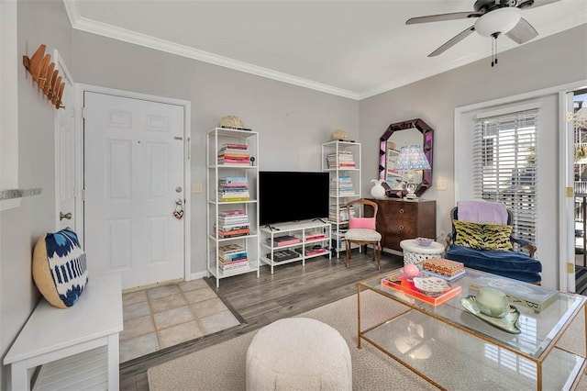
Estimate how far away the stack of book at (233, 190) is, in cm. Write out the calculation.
Edge pixels: (218, 189), (249, 189)
Real size ~ 35.9 cm
Apparent size = 249 - 218 = 31 px
Focal length ~ 260 px
Depth = focal length * real size / apparent size = 260 * 35.9 / 31 = 301.1 cm
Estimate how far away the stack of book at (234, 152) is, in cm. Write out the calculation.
Edge pixels: (217, 155), (251, 156)
Real size ~ 38.7 cm
Apparent size = sqrt((251 - 217)**2 + (156 - 155)**2) = 34 px
Depth = focal length * real size / apparent size = 260 * 38.7 / 34 = 295.9 cm
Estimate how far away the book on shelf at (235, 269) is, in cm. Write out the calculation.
Edge pixels: (221, 274), (249, 265)
Real size ~ 34.1 cm
Apparent size = sqrt((249 - 221)**2 + (274 - 265)**2) = 29 px
Depth = focal length * real size / apparent size = 260 * 34.1 / 29 = 305.7 cm
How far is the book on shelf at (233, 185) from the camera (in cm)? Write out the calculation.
Edge pixels: (218, 185), (248, 186)
Real size ~ 34.8 cm
Apparent size = sqrt((248 - 218)**2 + (186 - 185)**2) = 30 px
Depth = focal length * real size / apparent size = 260 * 34.8 / 30 = 301.6 cm
